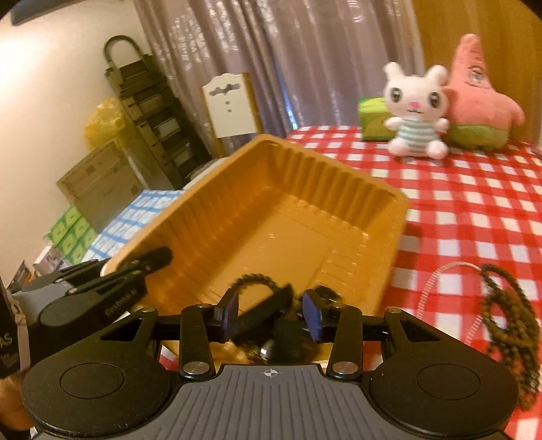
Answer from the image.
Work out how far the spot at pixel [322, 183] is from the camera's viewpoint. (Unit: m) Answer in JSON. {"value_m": 0.322}
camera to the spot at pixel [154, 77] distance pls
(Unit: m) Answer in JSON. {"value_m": 1.733}
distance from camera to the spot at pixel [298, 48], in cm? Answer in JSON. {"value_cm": 120.9}
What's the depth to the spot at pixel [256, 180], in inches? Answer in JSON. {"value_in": 13.2}
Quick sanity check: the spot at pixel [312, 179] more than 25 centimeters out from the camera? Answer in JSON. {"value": true}
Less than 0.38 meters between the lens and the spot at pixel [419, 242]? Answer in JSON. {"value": true}
